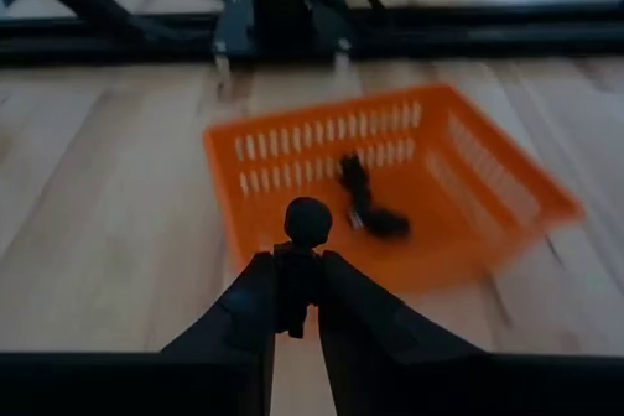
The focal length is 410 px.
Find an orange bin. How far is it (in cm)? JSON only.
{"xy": [398, 188], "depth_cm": 25.7}
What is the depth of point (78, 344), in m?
0.203
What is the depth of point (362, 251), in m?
0.228
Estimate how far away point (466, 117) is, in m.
0.232
